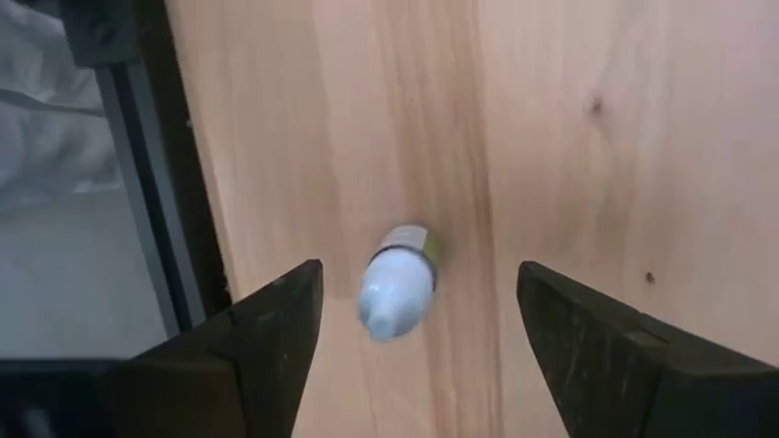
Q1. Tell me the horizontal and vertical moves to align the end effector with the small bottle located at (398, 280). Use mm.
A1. left: 8 millimeters, up: 13 millimeters

